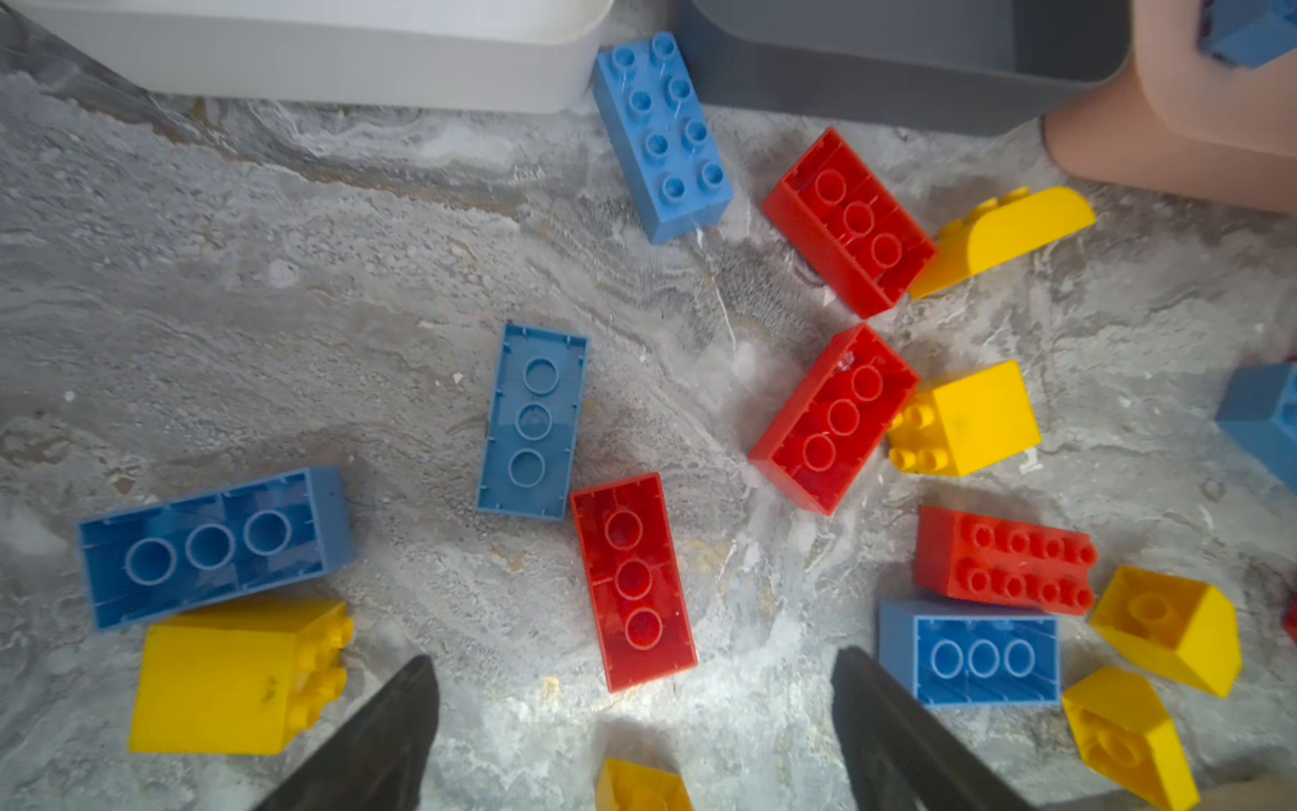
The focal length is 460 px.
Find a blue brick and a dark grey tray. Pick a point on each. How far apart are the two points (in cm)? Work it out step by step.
Blue brick: at (223, 545), depth ≈ 14.3 cm
Dark grey tray: at (848, 60), depth ≈ 16.3 cm
Gap across the image ≈ 25.9 cm
Depth gap = 16.3 − 14.3 = 2.0 cm
Straight-line distance = √(gap across the image² + depth gap²) = √(25.9² + 2.0²) = 26.0 cm
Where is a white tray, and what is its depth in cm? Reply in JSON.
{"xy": [466, 55], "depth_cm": 14.8}
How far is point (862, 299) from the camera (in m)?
0.184
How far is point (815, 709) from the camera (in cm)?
18.6
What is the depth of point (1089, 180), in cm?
22.2
